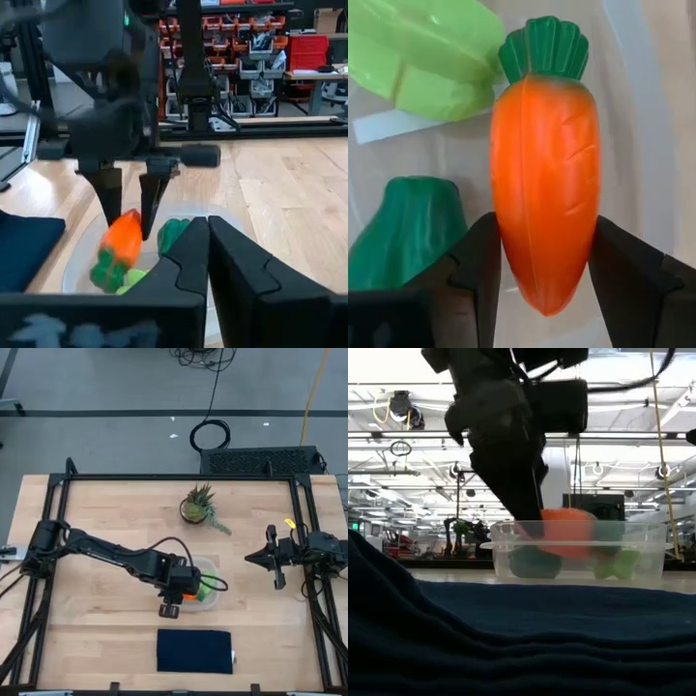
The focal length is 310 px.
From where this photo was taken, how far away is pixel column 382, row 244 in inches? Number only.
4
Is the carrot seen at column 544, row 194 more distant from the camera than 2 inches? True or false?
true
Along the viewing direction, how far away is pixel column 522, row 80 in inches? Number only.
4
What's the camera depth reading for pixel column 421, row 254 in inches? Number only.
4
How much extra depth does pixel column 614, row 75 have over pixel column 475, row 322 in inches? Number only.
4
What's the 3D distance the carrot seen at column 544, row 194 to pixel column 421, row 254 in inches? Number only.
2
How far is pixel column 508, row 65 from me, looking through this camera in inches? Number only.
4
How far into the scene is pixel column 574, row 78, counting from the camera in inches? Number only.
4
